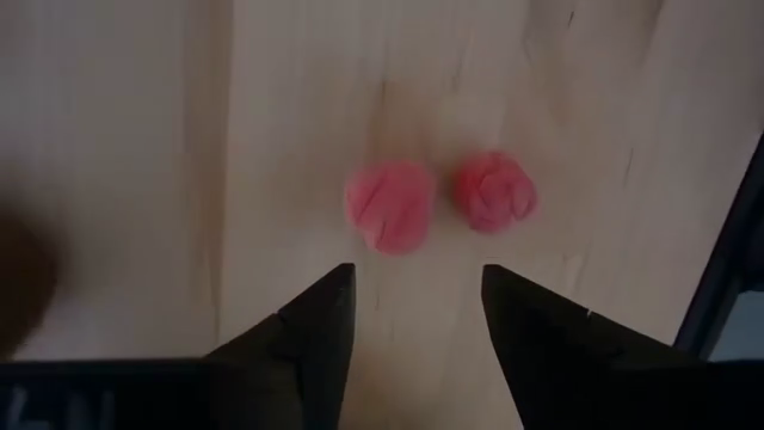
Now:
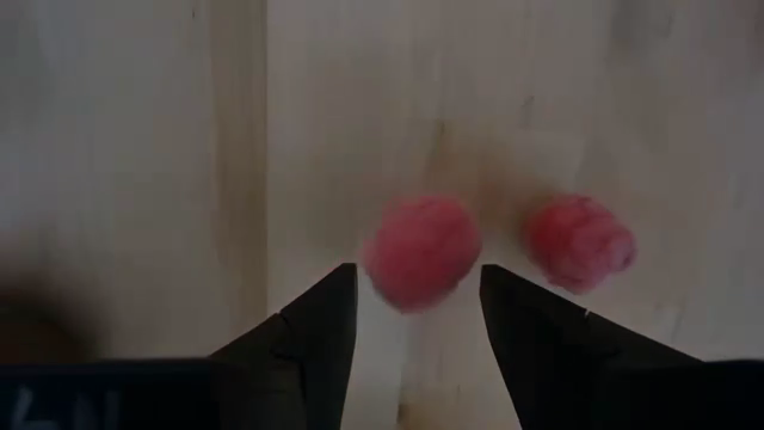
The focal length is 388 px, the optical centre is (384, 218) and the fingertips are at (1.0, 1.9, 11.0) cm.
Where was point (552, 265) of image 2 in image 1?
[470, 207]
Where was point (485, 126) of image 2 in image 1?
[421, 88]
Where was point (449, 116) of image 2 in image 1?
[392, 79]
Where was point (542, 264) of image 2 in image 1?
[464, 208]
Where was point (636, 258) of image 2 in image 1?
[538, 204]
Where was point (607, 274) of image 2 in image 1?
[512, 214]
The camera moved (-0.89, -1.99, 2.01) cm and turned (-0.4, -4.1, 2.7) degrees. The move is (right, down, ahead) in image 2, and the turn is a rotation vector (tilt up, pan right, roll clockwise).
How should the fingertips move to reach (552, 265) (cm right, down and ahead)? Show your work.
Match in image 1: (470, 207)
Lens distortion: small
Corrected for the turn = (470, 207) rotated by (0.4, 4.1, -2.7) degrees = (499, 199)
Parallax in y = 199 − 265 = -66 px
Pixels from centre = 199 − 218 = -19 px
Depth = (focal length × move down − pixels from centre × move ahead) / parallax = (388 × (-1.99) − (-19) × 2.01) / (-66) = (-772.12 − (-38.19)) / (-66) = -733.93 / (-66) = 11.1 cm
Right of the camera = (x − centre x) × depth / focal length = (552 − 384) × 11.1 / 388 = 4.8 cm
Down from the camera = (y − centre y) × depth / focal length = (265 − 218) × 11.1 / 388 = 1.3 cm
Offset = (right, down, depth) − fingertips = (4.8, 1.3, 11.1) − (1.0, 1.9, 11.0) = (3.8, -0.6, 0.1) cm
Would the fingertips close on that exact spot? maybe
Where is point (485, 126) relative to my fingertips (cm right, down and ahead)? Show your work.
Match in image 1: (421, 88)
Lens distortion: small
Corrected for the turn = (421, 88) rotated by (0.4, 4.1, -2.7) degrees = (443, 82)
Parallax in y = 82 − 126 = -44 px
Pixels from centre = 82 − 218 = -136 px
Depth = (focal length × move down − pixels from centre × move ahead) / parallax = (388 × (-1.99) − (-136) × 2.01) / (-44) = (-772.12 − (-273.36)) / (-44) = -498.76 / (-44) = 11.3 cm
Right of the camera = (x − centre x) × depth / focal length = (485 − 384) × 11.3 / 388 = 2.9 cm
Down from the camera = (y − centre y) × depth / focal length = (126 − 218) × 11.3 / 388 = -2.7 cm
Offset = (right, down, depth) − fingertips = (2.9, -2.7, 11.3) − (1.0, 1.9, 11.0) = (1.9, -4.6, 0.3) cm
Would the fingertips close on that exact spot? no
